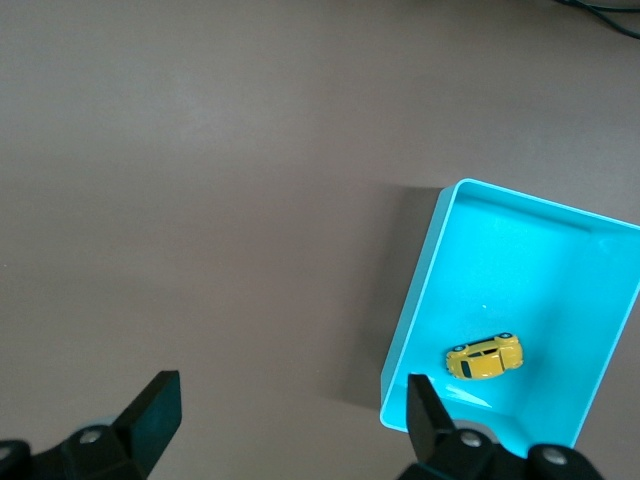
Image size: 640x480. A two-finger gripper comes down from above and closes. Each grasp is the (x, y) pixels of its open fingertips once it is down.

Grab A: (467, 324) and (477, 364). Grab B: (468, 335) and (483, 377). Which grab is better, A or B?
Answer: B

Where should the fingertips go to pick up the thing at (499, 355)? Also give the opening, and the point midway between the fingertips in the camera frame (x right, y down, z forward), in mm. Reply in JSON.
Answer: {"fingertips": [[473, 328], [496, 379]], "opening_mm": 86, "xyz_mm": [235, 163, 556]}

